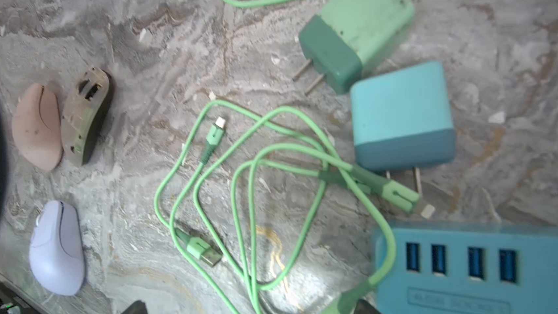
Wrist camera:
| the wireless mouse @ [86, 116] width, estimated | 0.047 meters |
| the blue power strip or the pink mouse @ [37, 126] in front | the blue power strip |
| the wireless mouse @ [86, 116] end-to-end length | 0.111 meters |
